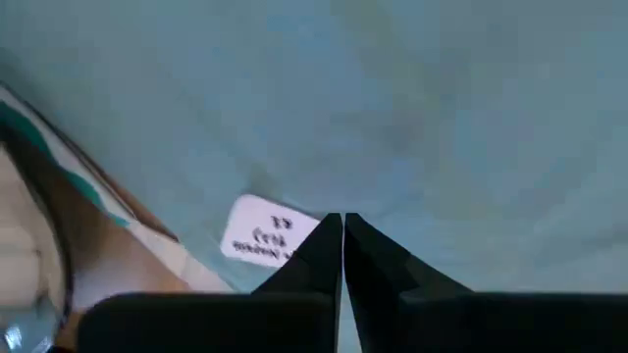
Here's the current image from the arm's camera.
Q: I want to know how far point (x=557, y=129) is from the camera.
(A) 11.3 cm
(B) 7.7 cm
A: A
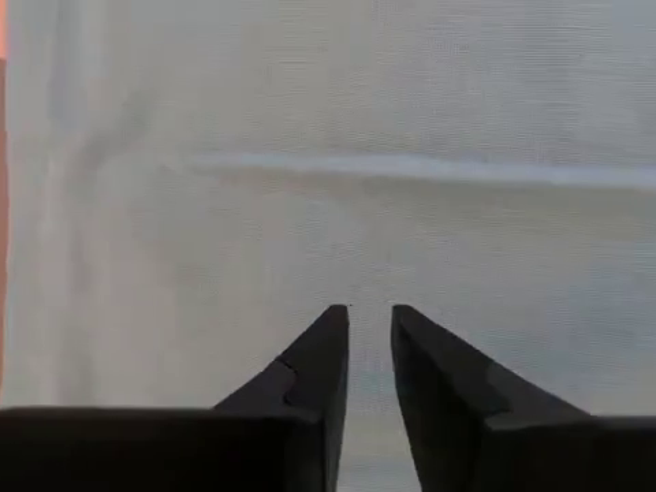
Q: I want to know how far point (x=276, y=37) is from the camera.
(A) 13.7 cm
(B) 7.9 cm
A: A
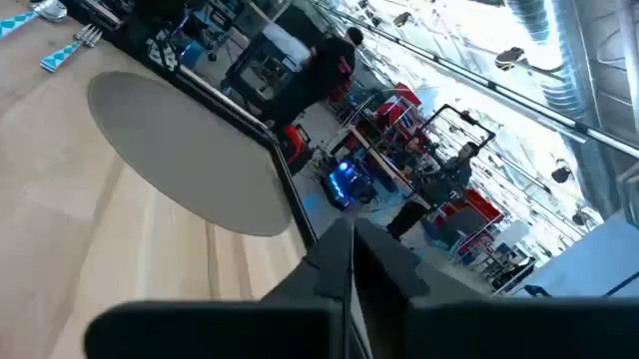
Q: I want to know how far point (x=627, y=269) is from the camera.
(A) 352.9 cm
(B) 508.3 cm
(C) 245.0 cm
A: A
